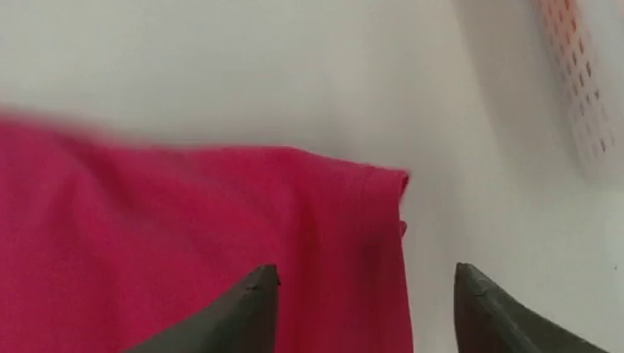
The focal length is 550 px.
From where the camera sits, does point column 146, row 265 lie nearer than point column 623, row 83? Reply YES or NO.
NO
Please identify which of point column 533, row 172 and point column 346, row 252 is nearest the camera.
Comparing how far point column 533, row 172 and point column 346, row 252 are from the camera, the nearer is point column 346, row 252.
How far does the camera sit from point column 556, row 288?
The range from the camera to point column 556, row 288 is 26.8 cm.
From the camera, how far is point column 190, row 183?
Point column 190, row 183 sits 25.3 cm from the camera.
I'd like the distance from the camera to point column 344, row 347.
The estimated depth of point column 344, row 347 from the camera is 24.1 cm.
How far from point column 533, row 172 is point column 623, row 83?
The segment joining point column 623, row 83 and point column 533, row 172 has a length of 10.3 cm.
Give the 3D distance separating point column 190, row 183 and point column 146, row 265.
The straight-line distance between point column 190, row 183 and point column 146, row 265 is 4.1 cm.
